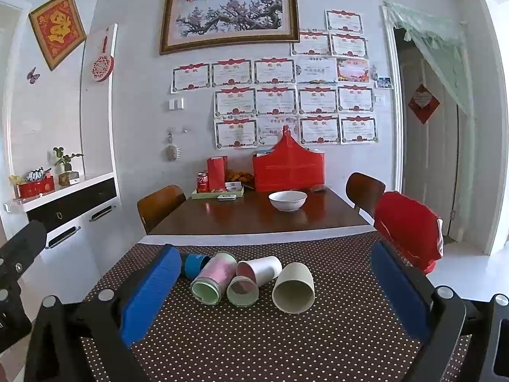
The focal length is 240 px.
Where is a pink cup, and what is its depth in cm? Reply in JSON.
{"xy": [214, 277], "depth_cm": 45.3}
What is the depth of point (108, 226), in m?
1.388
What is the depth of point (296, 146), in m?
1.373
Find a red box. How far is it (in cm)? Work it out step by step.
Location: (289, 168)
Edge pixels: (252, 160), (324, 156)
Span in the image = √((324 - 252)² + (160 - 156)²) = 72 px
Real span ≈ 43.3 cm
Distance from the camera = focal length × real span / span in the image = 240 × 43.3 / 72 = 144.3 cm
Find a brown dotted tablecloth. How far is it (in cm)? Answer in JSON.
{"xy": [275, 355], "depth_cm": 31.3}
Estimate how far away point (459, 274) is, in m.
1.405
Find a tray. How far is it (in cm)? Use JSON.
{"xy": [216, 194], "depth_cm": 131.4}
